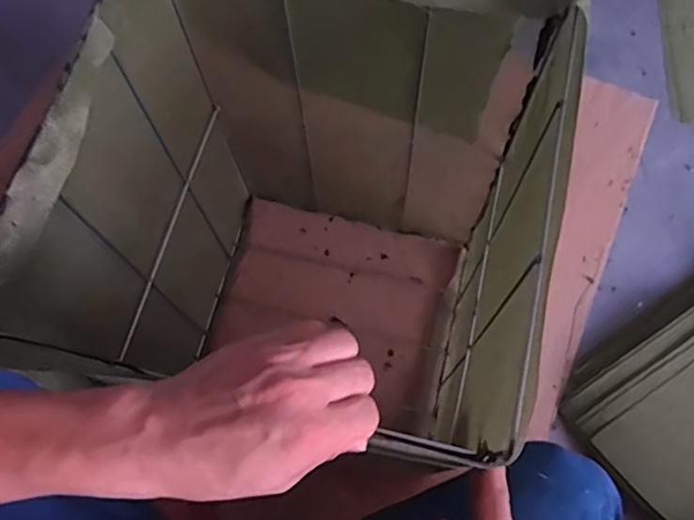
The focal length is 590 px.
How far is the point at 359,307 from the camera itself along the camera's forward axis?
1004mm

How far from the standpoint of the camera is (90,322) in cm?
69.9

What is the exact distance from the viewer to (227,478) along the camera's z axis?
0.298 meters

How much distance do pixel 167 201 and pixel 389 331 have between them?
0.431m

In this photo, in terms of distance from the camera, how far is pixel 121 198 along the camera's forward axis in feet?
2.093

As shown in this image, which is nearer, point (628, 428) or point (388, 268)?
point (628, 428)

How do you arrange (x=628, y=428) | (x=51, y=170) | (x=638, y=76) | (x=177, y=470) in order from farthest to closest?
1. (x=638, y=76)
2. (x=628, y=428)
3. (x=51, y=170)
4. (x=177, y=470)

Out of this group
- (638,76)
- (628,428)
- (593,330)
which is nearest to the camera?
(628,428)

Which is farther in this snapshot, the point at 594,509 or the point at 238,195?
the point at 238,195

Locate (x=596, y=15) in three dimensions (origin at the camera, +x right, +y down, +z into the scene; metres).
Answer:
(0.493, -0.481, 1.192)

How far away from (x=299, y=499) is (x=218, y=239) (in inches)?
17.15

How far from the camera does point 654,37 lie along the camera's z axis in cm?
118.5

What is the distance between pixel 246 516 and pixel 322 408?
24.95 inches

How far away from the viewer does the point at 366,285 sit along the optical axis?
40.16 inches

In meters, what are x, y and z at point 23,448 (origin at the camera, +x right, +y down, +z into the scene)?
(-0.164, 0.096, 0.297)

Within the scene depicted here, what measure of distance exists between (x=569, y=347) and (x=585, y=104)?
463 millimetres

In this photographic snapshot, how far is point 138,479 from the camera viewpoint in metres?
0.302

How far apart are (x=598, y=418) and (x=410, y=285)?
36.0cm

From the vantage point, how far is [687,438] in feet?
2.849

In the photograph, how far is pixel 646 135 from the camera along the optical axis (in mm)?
1107

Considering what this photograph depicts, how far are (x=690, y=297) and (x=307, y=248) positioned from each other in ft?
2.110

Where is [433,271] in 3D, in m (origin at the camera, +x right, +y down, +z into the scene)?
(0.149, 0.021, 1.016)

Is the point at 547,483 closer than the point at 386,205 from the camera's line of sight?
Yes
